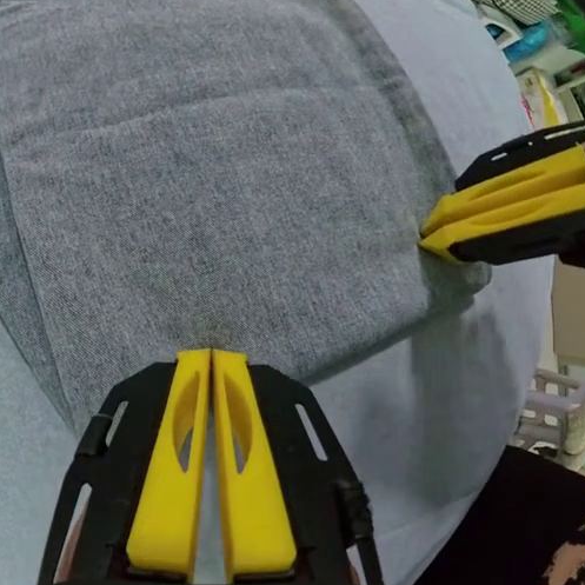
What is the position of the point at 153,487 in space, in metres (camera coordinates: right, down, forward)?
(-0.030, 0.043, 0.061)

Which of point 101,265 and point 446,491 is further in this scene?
point 446,491

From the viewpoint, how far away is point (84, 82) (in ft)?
0.470

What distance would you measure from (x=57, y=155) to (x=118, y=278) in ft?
0.238

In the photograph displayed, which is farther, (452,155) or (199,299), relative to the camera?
(452,155)

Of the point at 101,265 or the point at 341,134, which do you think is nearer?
the point at 101,265

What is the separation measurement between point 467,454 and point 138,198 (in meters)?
0.292

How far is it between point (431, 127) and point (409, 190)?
5.5cm

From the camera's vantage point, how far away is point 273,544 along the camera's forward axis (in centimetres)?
5.6

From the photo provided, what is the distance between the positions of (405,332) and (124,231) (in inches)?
6.89

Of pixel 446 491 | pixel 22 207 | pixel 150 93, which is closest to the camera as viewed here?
pixel 22 207

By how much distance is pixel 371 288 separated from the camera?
0.631ft

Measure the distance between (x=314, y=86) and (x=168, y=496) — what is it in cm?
23.1

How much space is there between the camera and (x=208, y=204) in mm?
164

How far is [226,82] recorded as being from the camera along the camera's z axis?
6.97 inches

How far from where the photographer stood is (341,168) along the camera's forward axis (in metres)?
0.199

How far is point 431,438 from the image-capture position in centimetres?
21.9

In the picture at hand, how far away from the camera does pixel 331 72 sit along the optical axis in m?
0.207

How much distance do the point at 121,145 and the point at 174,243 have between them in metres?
0.060

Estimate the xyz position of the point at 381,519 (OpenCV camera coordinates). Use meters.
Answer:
(0.072, 0.153, 0.198)

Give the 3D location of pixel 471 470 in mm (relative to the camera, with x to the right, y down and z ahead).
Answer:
(159, 136, 239)

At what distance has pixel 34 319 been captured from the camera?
0.124 meters

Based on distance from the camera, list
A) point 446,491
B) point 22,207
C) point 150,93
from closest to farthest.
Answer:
point 22,207
point 150,93
point 446,491
